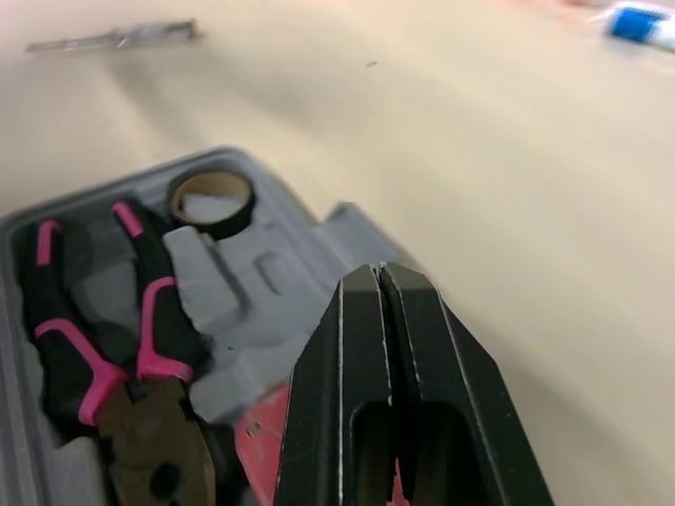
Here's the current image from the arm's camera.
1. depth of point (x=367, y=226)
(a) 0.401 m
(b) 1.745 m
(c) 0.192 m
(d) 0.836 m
c
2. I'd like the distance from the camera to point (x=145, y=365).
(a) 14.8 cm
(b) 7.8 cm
a
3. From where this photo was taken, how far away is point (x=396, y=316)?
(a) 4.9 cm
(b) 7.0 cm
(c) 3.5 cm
b
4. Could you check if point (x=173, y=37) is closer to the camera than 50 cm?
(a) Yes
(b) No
a
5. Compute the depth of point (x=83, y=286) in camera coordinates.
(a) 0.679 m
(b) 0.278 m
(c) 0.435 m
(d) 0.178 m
d
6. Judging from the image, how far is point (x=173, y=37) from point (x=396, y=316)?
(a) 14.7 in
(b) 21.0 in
a
